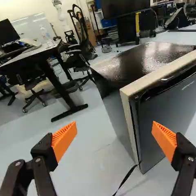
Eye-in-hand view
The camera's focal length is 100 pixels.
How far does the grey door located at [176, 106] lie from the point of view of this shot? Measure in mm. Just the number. 352
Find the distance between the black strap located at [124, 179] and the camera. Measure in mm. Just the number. 680
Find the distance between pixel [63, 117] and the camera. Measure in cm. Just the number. 153.3
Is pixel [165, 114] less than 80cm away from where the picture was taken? Yes
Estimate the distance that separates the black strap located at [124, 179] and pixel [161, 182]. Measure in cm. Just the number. 27.2
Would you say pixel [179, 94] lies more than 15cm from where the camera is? Yes
